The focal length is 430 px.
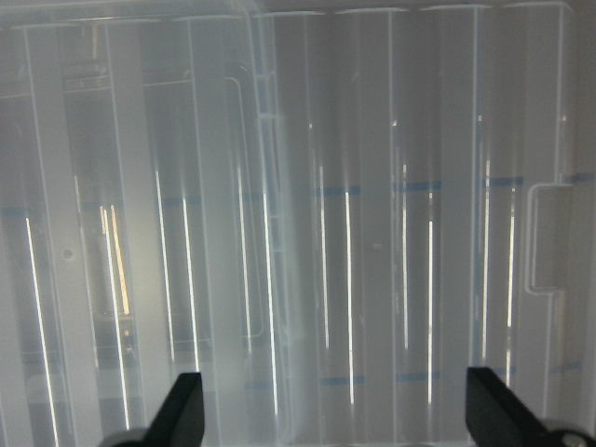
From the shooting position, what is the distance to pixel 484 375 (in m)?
0.14

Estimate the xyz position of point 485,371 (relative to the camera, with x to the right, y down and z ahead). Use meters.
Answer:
(0.060, 0.048, 0.140)

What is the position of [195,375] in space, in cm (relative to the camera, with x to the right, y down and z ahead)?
(-3.4, 5.0, 14.1)

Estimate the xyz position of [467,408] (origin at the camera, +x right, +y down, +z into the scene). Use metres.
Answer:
(0.057, 0.063, 0.147)

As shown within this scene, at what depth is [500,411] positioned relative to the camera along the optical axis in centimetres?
11.9

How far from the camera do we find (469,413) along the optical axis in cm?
14.3

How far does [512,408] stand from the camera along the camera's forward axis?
0.12m

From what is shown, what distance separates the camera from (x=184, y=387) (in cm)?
13.3

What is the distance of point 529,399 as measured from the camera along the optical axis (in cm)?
36.0

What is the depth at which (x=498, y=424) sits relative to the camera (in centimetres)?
12.1

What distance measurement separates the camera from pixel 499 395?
0.408ft

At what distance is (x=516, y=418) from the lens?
11.2 centimetres
